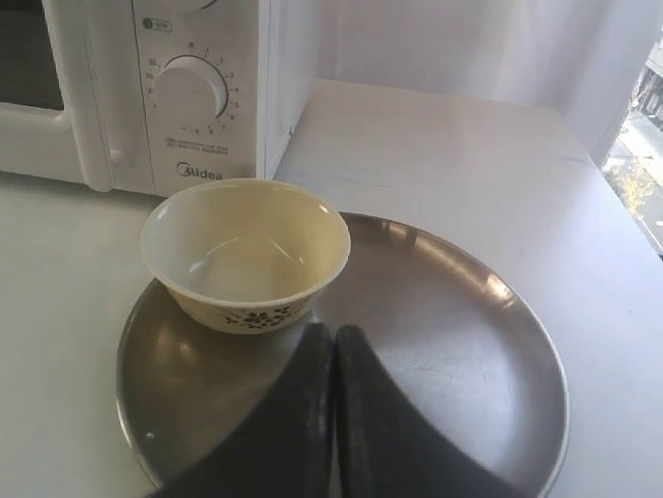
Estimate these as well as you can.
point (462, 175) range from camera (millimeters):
550
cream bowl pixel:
(247, 252)
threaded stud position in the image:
no threaded stud in this image
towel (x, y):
towel not visible
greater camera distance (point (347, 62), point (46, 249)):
point (347, 62)
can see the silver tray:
yes
